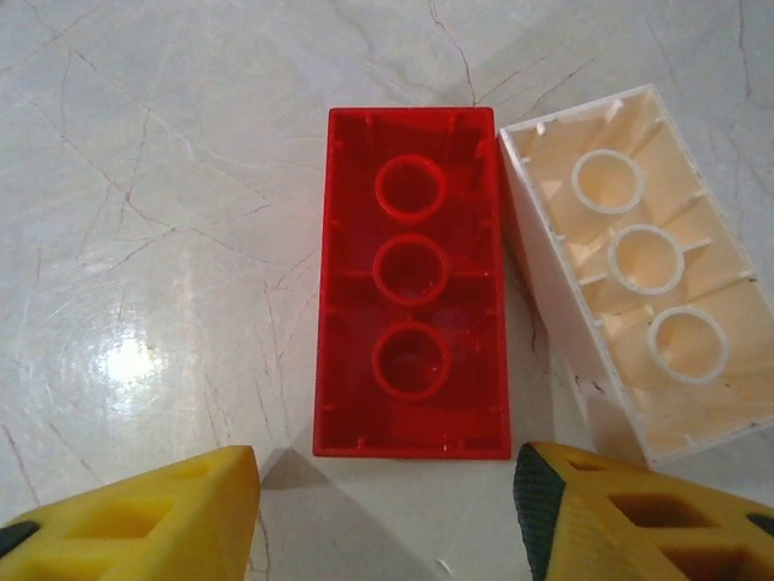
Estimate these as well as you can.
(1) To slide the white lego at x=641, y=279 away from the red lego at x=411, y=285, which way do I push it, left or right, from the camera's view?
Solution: Right.
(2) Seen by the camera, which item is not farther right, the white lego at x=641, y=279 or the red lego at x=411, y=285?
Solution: The red lego.
